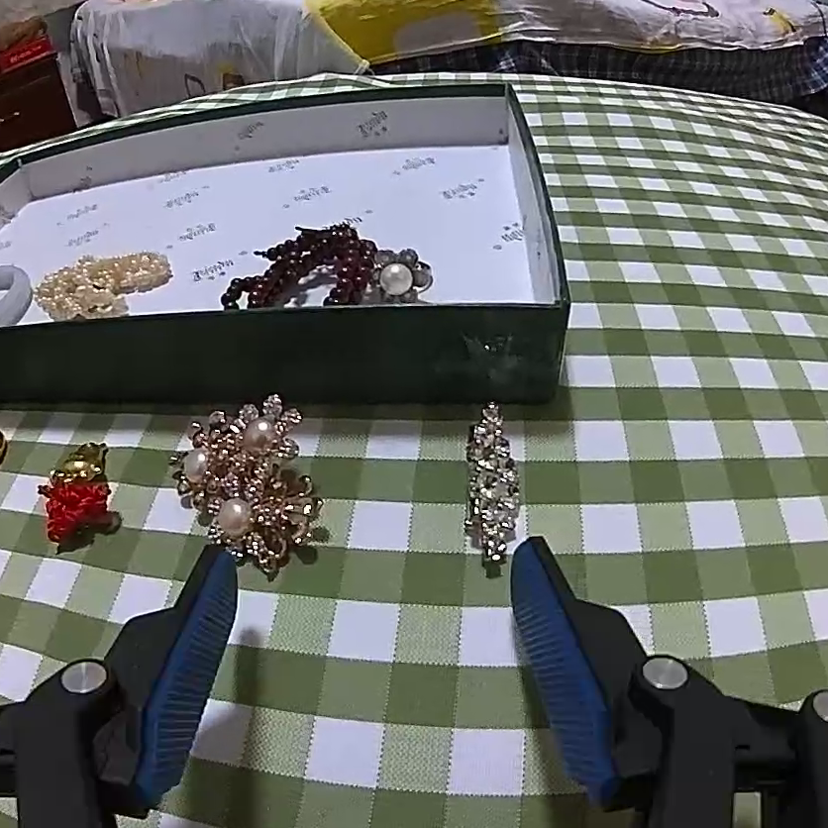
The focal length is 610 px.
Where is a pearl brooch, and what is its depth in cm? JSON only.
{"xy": [254, 504], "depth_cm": 14.6}
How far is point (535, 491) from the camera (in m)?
0.151
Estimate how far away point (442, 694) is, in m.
0.117
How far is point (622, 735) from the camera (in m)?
0.067
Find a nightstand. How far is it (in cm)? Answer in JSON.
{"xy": [12, 110], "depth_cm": 168.8}
